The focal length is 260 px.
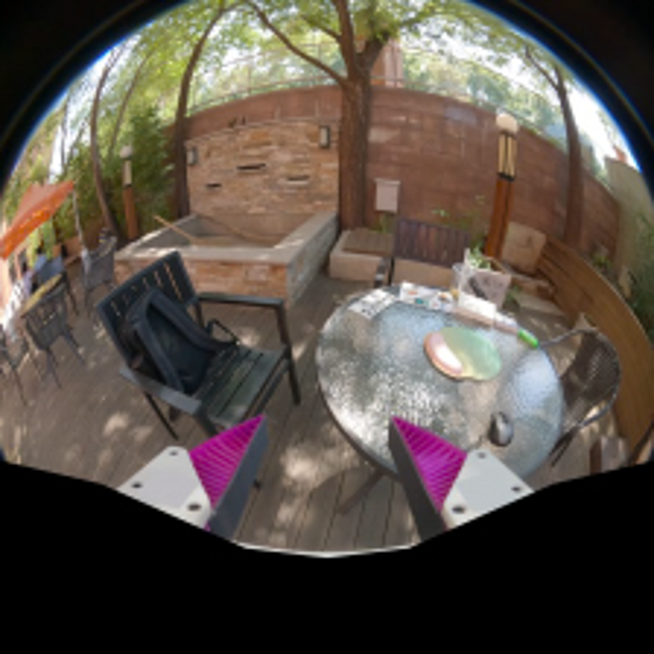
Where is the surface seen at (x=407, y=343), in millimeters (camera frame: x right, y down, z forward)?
(223, 47, 691)

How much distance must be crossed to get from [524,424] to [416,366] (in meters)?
0.34

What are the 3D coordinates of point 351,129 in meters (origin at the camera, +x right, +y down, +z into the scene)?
(0.308, -2.479, 2.504)

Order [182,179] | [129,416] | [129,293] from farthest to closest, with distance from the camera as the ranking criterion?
[182,179], [129,416], [129,293]

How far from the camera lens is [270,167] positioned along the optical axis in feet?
10.18

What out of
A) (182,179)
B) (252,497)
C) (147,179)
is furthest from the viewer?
(182,179)

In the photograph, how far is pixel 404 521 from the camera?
0.85 m

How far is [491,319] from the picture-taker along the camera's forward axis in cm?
76.2

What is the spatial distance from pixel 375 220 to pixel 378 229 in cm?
15.0

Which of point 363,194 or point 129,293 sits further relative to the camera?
point 363,194

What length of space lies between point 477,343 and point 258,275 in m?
1.74

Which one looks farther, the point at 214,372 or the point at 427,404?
the point at 214,372

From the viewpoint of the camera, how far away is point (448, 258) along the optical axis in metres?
1.46

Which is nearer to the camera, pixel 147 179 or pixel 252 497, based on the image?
pixel 252 497

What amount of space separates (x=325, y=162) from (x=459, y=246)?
96.04 inches

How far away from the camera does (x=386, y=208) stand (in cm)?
320.4

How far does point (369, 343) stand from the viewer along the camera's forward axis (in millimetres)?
690

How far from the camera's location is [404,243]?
150.0 cm

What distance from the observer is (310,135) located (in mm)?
2721

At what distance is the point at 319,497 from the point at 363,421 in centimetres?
75.9

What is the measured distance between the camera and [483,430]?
0.45m

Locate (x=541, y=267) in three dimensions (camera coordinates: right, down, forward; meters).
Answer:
(3.351, -0.923, 2.819)

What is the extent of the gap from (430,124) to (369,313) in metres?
3.42
